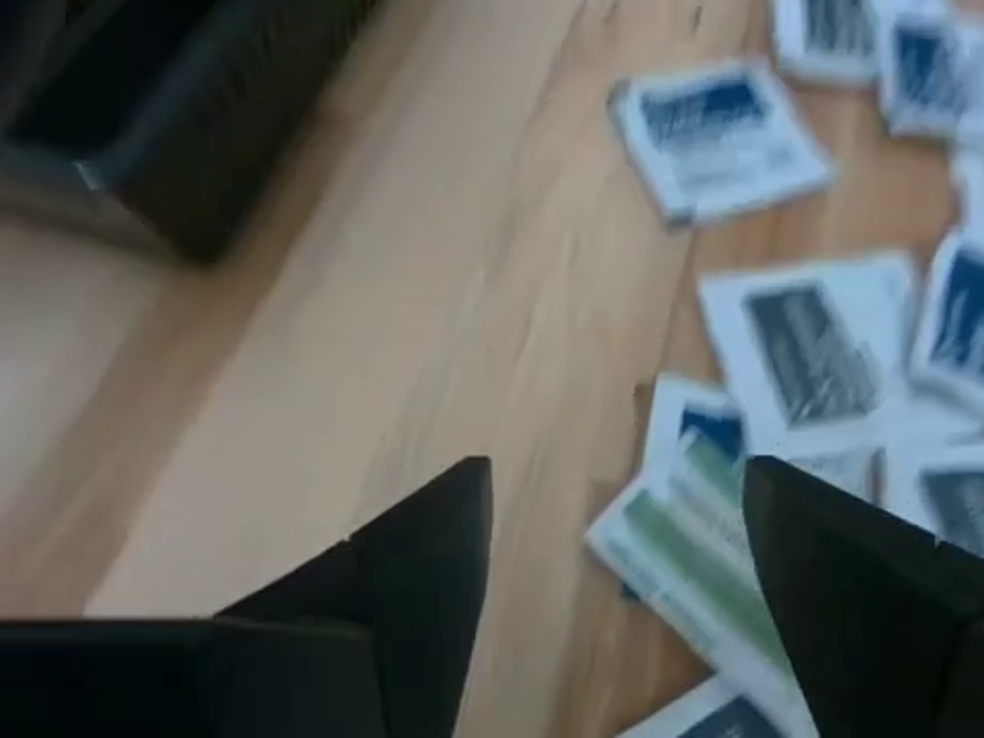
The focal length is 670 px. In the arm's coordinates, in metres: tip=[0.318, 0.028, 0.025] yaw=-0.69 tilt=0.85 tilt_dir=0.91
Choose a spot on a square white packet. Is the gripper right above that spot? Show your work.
Square white packet: at (970, 83)
Where the gripper would land: (616, 540)
Error right in the image ≈ 0.108 m
Error up in the image ≈ 0.132 m
Image right, in the arm's axes = (cos(yaw), sin(yaw)) = (cos(-0.69), sin(-0.69)) = (0.771, -0.637)
Image up, in the arm's axes = (-sin(yaw), cos(yaw)) = (0.637, 0.771)
Move = error right · image right + error up · image up = 0.108 · (0.771, -0.637) + 0.132 · (0.637, 0.771) = (0.167, 0.033) m
New position = tip + move = (0.318, 0.028) + (0.167, 0.033) = (0.485, 0.061) m
Distance to move = √(0.167² + 0.033²) = 0.170 m
Lined up (within 0.02 m)? 0.170 ≥ 0.02, so no
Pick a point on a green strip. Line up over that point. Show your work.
Green strip: at (736, 603)
Where the gripper would land: (616, 540)
Error right in the image ≈ 0.024 m
Error up in the image ≈ -0.013 m
Image right, in the arm's axes = (cos(yaw), sin(yaw)) = (cos(-0.69), sin(-0.69)) = (0.771, -0.637)
Image up, in the arm's axes = (-sin(yaw), cos(yaw)) = (0.637, 0.771)
Move = error right · image right + error up · image up = 0.024 · (0.771, -0.637) + (-0.013) · (0.637, 0.771) = (0.010, -0.025) m
New position = tip + move = (0.318, 0.028) + (0.010, -0.025) = (0.328, 0.003) m
Distance to move = √(0.010² + (-0.025)²) = 0.027 m
Lined up before moving (within 0.02 m)? 0.027 ≥ 0.02, so no
